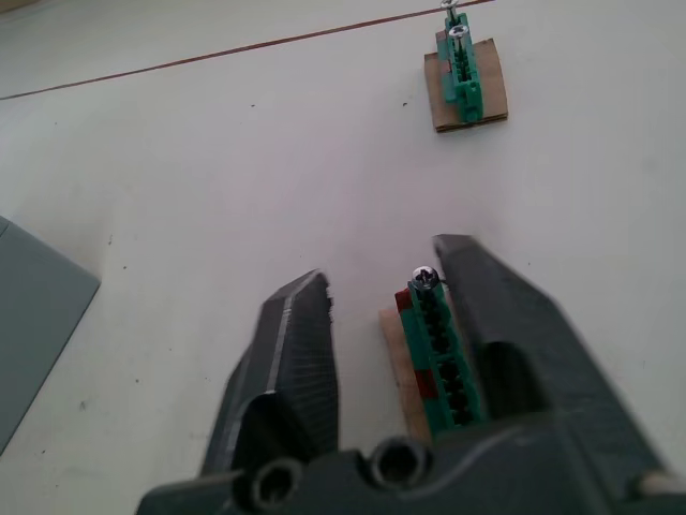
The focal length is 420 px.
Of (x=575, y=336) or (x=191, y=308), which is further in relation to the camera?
(x=191, y=308)

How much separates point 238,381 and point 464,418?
0.171 feet

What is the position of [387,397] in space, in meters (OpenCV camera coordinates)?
(0.010, 0.034, 0.098)

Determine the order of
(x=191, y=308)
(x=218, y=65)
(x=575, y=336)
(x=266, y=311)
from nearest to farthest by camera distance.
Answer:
(x=575, y=336) → (x=266, y=311) → (x=191, y=308) → (x=218, y=65)

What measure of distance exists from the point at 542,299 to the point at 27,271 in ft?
0.481

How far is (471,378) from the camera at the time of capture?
0.095m

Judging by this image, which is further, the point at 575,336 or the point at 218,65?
the point at 218,65

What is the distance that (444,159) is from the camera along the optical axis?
0.136m

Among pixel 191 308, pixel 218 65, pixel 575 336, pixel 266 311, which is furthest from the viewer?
pixel 218 65

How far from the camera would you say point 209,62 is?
19.1 cm

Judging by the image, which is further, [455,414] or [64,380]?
[64,380]

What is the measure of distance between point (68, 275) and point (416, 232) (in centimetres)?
11.8

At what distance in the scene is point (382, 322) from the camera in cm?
10.7

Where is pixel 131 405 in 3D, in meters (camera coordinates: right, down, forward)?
(-0.062, 0.044, 0.120)

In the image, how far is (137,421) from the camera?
11.7 centimetres

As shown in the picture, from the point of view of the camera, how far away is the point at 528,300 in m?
0.071

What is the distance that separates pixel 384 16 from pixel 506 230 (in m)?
0.124

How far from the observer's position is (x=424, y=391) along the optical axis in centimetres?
9.8

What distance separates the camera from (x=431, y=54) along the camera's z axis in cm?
15.7

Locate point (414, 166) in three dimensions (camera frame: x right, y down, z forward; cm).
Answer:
(2.3, -2.8, 13.5)

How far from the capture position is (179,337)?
125 mm

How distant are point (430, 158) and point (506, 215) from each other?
0.032 meters
